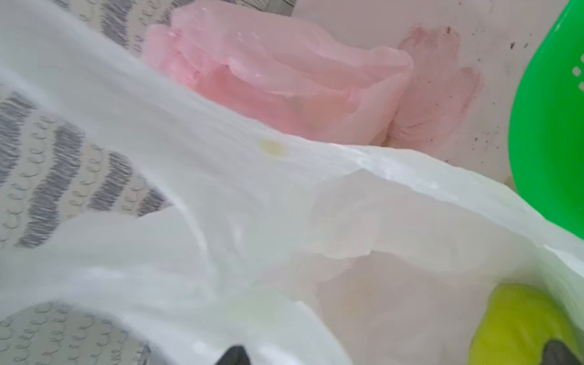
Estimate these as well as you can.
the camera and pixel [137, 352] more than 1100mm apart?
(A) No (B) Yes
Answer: A
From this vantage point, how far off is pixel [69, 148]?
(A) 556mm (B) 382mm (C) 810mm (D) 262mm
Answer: A
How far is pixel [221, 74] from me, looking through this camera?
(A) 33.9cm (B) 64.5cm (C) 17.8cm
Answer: A
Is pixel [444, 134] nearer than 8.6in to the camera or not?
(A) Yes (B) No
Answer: B
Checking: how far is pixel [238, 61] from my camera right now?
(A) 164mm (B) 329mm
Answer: B
